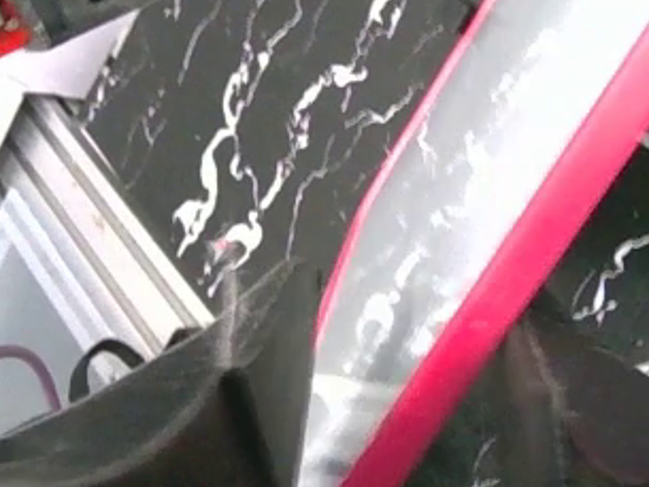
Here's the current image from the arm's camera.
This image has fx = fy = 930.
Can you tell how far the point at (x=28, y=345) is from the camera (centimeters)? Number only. 62.6
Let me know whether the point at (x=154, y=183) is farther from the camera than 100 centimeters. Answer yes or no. no
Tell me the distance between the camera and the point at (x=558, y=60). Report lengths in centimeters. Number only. 12.4
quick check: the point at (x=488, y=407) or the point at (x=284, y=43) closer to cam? point at (x=488, y=407)
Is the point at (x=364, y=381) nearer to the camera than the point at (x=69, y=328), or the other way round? point at (x=364, y=381)
